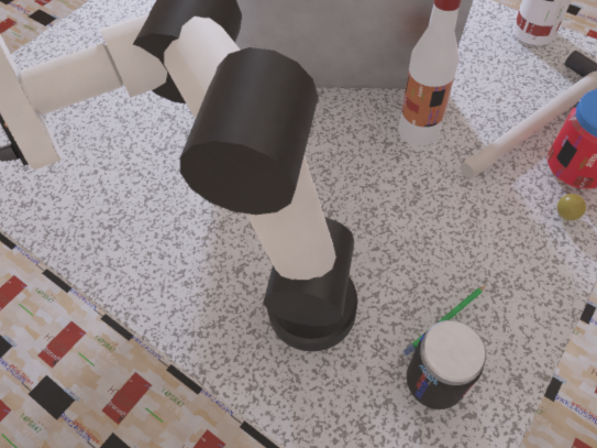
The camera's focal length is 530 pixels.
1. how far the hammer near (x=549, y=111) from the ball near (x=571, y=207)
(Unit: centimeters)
17.2
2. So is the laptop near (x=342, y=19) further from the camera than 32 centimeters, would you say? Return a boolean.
true
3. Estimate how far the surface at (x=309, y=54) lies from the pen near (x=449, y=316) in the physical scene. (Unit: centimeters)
41.8
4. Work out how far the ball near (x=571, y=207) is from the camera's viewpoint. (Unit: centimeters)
66.2
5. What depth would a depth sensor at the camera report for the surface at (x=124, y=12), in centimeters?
95.7
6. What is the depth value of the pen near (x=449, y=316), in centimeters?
61.6
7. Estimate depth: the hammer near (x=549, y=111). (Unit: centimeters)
75.8
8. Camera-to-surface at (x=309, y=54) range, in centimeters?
76.8
